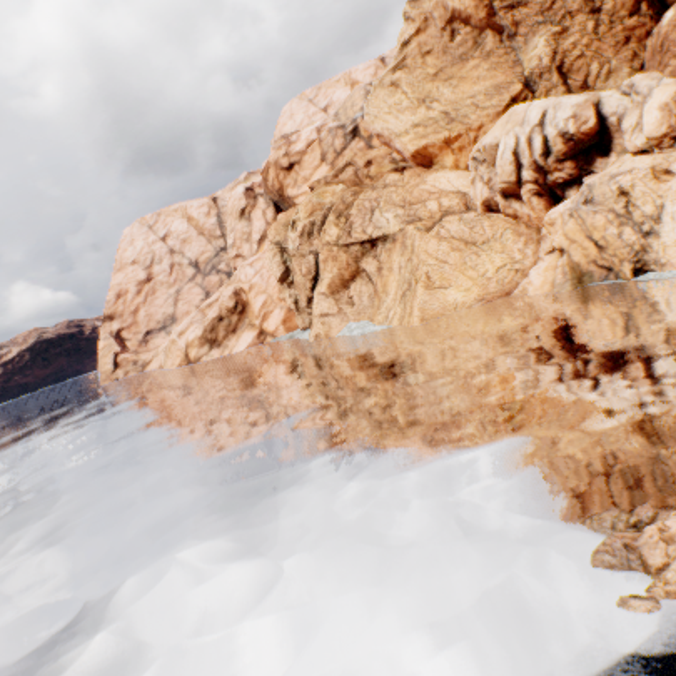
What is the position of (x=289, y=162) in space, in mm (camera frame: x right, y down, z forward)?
(-7103, -24990, 73804)

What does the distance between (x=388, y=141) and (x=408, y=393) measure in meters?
39.8

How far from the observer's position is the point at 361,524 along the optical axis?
14190 mm

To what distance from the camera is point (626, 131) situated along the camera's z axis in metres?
36.9

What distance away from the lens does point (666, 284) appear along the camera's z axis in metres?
30.2

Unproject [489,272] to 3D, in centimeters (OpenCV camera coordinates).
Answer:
(1158, -529, 4365)

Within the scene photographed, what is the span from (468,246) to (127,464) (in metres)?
32.1

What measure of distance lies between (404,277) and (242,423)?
77.8ft

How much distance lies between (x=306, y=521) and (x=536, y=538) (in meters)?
6.08

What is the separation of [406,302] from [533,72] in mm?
21471

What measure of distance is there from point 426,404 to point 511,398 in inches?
135

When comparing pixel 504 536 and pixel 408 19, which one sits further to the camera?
pixel 408 19

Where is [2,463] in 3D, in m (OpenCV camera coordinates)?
(-26.50, 9.85, 39.67)

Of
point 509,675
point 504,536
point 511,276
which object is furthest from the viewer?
point 511,276

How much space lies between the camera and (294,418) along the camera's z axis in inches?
1041

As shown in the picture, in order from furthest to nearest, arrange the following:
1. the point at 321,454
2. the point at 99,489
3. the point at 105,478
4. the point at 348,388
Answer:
the point at 348,388 > the point at 105,478 > the point at 99,489 > the point at 321,454

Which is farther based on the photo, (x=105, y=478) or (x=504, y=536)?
(x=105, y=478)

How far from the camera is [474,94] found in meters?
48.6

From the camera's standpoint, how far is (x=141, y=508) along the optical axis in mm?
20225

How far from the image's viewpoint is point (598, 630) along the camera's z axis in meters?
9.04

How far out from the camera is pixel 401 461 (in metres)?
17.4

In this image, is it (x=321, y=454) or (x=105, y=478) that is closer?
(x=321, y=454)

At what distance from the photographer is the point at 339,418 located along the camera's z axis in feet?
79.2
